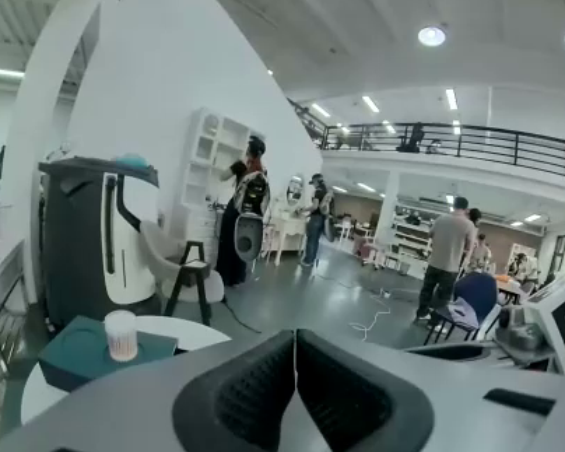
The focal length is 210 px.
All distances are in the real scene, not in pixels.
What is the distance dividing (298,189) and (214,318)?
9.678ft

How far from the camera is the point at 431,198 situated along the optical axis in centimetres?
546.5

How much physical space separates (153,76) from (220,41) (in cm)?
108.0

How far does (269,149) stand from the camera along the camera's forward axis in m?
3.32

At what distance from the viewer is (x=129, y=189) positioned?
1.07 metres

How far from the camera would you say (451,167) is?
4166 mm

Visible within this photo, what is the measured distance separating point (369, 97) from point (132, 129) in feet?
27.33

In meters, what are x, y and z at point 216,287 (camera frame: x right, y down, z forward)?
(-0.431, 0.396, 1.316)

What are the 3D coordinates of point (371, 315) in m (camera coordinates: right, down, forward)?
(1.058, 1.081, 2.303)

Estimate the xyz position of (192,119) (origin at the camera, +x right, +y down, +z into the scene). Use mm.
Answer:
(-1133, -1322, 2399)

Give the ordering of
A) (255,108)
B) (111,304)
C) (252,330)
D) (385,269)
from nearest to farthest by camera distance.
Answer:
1. (111,304)
2. (252,330)
3. (255,108)
4. (385,269)

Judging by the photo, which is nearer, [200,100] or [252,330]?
[252,330]

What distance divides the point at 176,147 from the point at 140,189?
1.49 meters

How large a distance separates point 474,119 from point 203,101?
9.02 metres

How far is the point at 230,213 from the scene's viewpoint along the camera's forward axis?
7.173 ft

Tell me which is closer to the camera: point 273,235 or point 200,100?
point 200,100

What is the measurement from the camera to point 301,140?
3.82 meters

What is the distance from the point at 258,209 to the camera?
2223 millimetres

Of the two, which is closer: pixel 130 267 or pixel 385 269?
pixel 130 267

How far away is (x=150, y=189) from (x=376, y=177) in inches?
236.73

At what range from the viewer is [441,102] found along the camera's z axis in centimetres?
580.9

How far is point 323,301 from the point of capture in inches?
98.15

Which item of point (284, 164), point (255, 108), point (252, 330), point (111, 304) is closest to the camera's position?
point (111, 304)
